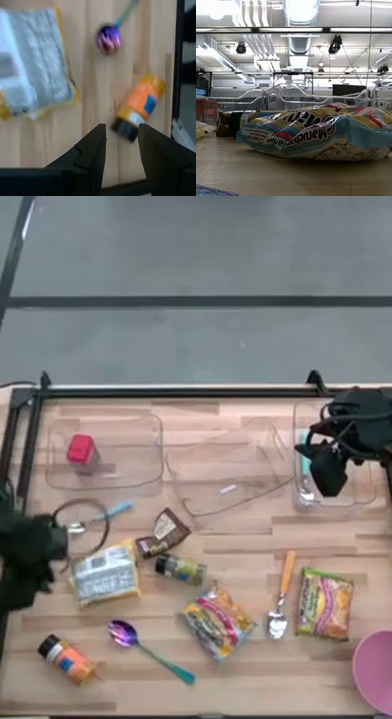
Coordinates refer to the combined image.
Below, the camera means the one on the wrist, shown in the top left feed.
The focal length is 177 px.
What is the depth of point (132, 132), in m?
0.263
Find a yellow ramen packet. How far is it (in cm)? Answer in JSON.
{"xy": [19, 62], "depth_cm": 20.1}
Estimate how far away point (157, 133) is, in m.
0.091
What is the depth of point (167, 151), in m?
0.070
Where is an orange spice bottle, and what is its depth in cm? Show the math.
Position in the image: (139, 106)
Endpoints: (120, 134), (157, 77)
Size in pixels = sqrt((157 - 120)^2 + (134 - 77)^2) = 68 px
True size: about 11.1 cm
Distance = focal length * true size / size in pixels = 177 * 11.1 / 68 = 28.9 cm
